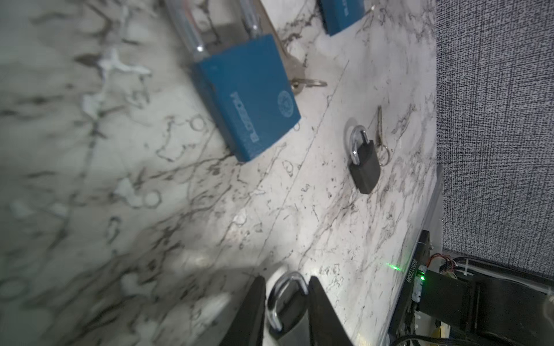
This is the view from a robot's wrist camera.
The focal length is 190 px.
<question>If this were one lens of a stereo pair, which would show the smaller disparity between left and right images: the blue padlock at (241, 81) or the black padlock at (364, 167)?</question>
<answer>the black padlock</answer>
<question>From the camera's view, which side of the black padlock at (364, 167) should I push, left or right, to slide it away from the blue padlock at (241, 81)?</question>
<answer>left</answer>
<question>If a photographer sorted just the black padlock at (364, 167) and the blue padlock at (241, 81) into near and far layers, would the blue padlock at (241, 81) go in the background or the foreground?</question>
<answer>the foreground</answer>
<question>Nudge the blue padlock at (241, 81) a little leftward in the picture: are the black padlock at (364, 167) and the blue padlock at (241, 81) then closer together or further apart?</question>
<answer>further apart</answer>
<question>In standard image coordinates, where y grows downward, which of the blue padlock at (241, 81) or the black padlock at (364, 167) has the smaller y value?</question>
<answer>the blue padlock</answer>
